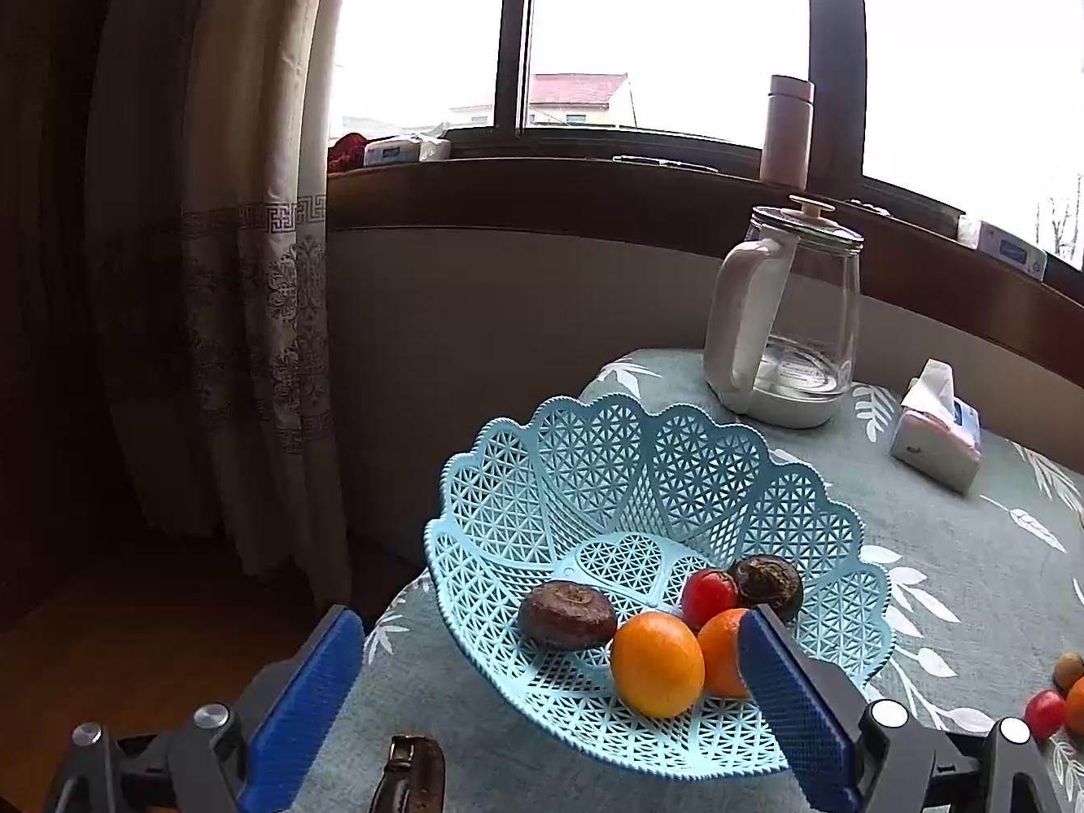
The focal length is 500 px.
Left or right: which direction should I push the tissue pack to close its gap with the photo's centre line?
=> Left
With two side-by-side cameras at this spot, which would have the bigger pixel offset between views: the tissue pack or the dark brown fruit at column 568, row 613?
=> The dark brown fruit
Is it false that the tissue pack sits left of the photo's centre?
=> Yes
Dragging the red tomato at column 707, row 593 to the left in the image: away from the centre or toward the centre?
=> Toward the centre
